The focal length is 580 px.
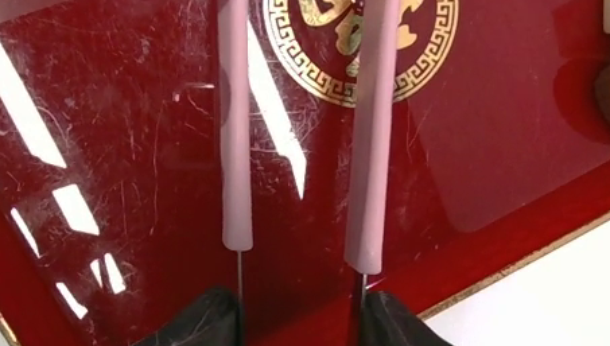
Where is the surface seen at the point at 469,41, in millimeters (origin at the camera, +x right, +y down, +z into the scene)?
(47, -37, 170)

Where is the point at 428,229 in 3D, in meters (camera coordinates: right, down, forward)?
(0.037, 0.017, 0.172)

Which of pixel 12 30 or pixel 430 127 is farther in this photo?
pixel 430 127

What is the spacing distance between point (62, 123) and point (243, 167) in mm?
50

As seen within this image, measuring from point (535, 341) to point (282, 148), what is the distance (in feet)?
0.34

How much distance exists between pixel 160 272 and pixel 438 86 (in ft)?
0.31

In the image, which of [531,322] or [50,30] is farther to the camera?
[531,322]

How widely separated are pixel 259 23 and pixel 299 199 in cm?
4.9

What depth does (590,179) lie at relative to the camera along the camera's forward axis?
6.99 inches

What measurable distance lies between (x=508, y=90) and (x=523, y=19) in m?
0.02

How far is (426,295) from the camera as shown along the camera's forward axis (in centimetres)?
16.1

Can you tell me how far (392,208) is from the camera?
170mm

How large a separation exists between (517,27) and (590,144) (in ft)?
0.14

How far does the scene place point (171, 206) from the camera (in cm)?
15.9

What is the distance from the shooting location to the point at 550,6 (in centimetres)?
17.3

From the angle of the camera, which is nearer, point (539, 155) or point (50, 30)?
point (50, 30)

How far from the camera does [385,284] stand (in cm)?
17.0

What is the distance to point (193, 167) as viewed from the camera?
0.16 m

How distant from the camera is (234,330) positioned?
0.13 meters

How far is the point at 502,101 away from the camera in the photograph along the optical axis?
17.3cm

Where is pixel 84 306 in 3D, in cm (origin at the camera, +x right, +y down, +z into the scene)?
(-6.0, 3.7, 15.7)
